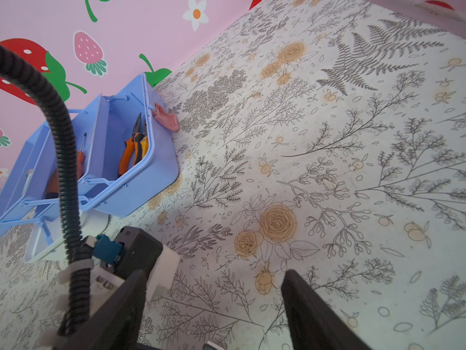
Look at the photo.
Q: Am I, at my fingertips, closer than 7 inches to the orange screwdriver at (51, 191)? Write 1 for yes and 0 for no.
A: 0
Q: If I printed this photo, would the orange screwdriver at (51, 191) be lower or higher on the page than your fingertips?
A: higher
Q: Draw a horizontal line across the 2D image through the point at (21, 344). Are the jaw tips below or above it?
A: above
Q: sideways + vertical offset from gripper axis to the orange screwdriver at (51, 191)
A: 10.4 inches left; 3.4 inches down
